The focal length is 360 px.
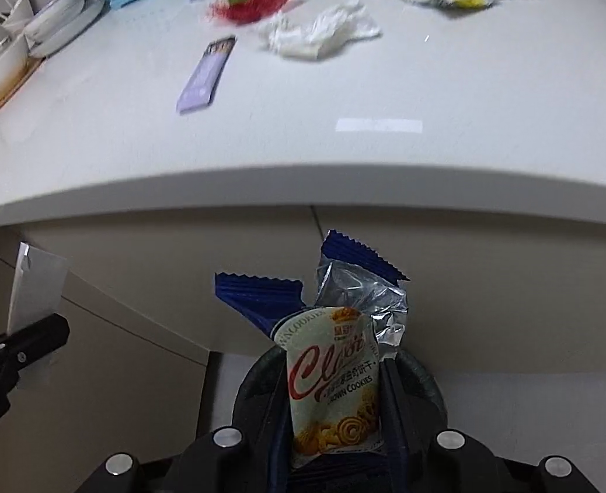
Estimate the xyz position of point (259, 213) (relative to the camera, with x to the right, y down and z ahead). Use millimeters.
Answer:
(-34, -26, 279)

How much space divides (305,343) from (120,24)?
24.25 inches

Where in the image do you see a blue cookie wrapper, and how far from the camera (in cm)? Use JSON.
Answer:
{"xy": [333, 368], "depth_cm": 8.9}

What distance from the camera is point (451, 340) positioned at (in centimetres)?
50.3

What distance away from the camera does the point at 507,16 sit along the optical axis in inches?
9.47

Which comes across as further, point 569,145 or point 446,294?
point 446,294

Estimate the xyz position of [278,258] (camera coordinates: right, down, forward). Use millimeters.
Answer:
(-24, 11, 347)

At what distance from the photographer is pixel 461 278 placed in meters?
0.316

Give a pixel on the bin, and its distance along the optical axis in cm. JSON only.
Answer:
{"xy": [425, 375], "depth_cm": 41.3}

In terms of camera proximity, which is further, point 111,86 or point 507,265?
point 111,86

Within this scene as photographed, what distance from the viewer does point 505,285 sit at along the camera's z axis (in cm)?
30.8

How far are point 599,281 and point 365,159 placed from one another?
272mm

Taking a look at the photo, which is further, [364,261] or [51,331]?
[51,331]

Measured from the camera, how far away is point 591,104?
0.569 feet

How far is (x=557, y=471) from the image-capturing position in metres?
0.051

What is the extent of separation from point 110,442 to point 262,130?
0.656m

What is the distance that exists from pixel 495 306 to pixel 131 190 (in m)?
0.375

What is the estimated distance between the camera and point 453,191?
18.4cm

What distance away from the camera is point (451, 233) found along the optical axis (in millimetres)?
256
